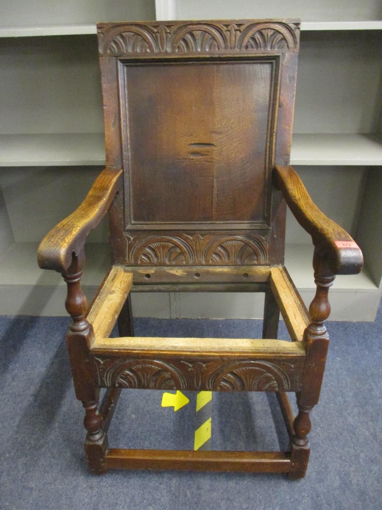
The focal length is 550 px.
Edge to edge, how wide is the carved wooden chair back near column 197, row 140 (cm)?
approximately 49.6 cm
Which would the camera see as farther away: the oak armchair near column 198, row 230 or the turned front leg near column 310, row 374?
the oak armchair
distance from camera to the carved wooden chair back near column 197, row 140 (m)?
approximately 1.487 m
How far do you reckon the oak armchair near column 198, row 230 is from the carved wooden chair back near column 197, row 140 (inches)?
approximately 9.7 in
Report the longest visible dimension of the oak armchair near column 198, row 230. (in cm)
approximately 117.0 cm
